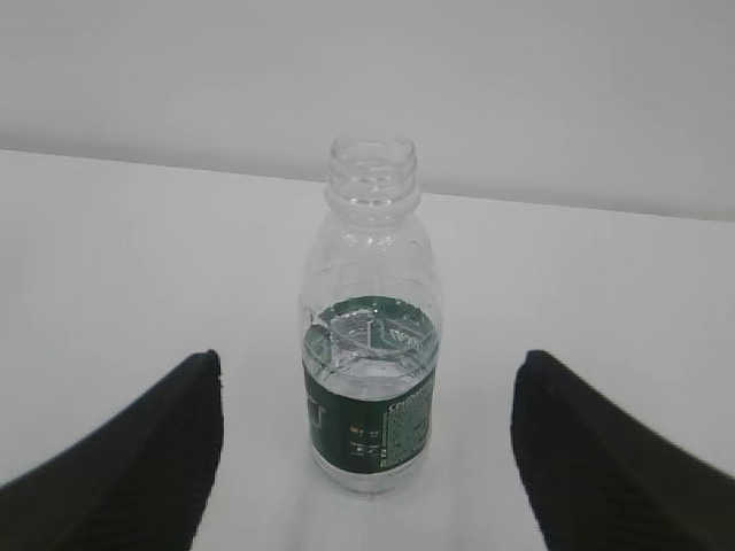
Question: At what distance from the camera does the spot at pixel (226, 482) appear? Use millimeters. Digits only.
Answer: 289

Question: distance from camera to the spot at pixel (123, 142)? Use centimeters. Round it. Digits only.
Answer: 54

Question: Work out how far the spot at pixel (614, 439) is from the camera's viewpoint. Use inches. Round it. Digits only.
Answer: 3

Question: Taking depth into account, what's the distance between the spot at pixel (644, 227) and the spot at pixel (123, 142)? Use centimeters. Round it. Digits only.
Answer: 47

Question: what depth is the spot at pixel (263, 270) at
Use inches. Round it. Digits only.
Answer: 16

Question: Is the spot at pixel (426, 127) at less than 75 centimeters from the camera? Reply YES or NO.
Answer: YES

